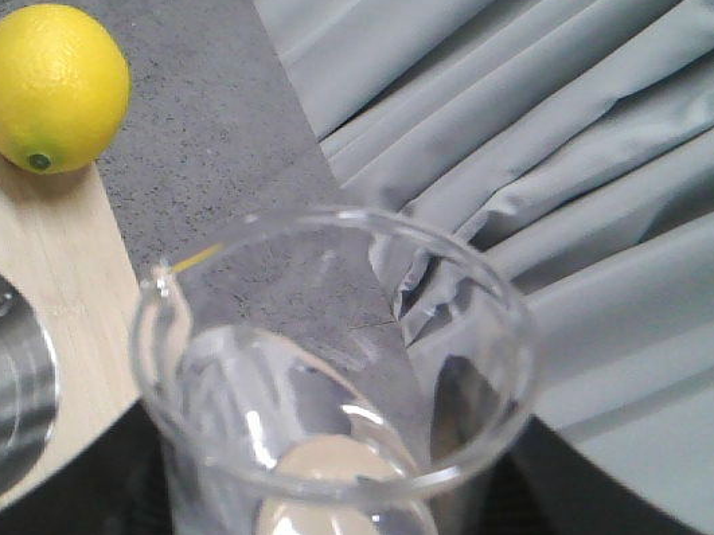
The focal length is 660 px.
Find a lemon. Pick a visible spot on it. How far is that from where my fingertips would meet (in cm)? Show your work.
Where the fingertips would meet: at (333, 405), depth ≈ 11.7 cm
Lemon: at (51, 71), depth ≈ 27.3 cm
Forward = object depth − fingertip depth = 27.3 − 11.7 = 15.6 cm
Right of the fingertips ≈ -11.5 cm
Down from the fingertips ≈ -9.5 cm
Straight-line distance = √(forward² + right² + down²) = √(15.6² + (-11.5)² + (-9.5)²) = 21.6 cm
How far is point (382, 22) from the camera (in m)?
0.64
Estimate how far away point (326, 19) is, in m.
0.69
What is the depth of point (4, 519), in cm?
6.9
